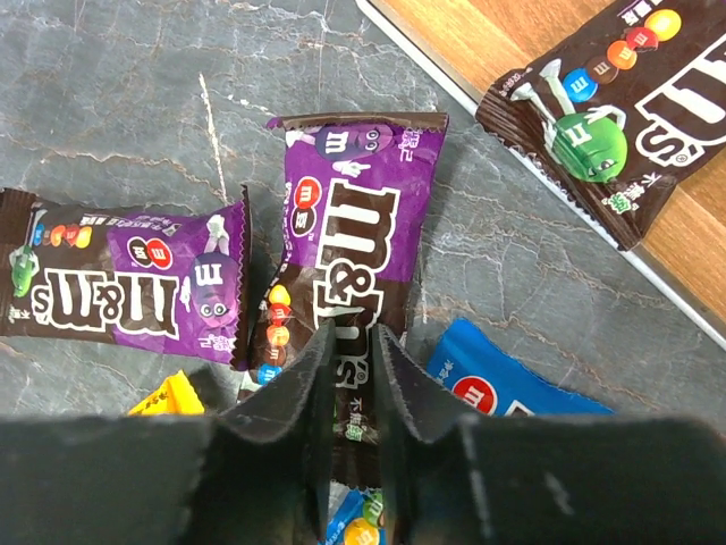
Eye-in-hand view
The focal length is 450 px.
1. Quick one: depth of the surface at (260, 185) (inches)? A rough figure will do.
7 in
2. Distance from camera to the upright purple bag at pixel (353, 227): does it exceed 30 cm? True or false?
false
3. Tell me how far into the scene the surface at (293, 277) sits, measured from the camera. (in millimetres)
150 mm
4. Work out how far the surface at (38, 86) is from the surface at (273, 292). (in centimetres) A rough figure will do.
17 cm
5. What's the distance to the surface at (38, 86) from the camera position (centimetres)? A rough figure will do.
21 cm
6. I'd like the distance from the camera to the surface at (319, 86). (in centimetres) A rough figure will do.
18 cm
